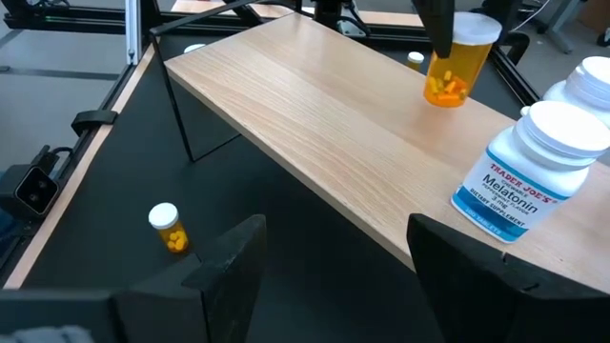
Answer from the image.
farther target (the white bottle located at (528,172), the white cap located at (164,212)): the white cap
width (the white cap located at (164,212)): 1 inch
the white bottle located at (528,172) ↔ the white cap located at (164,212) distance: 12 inches
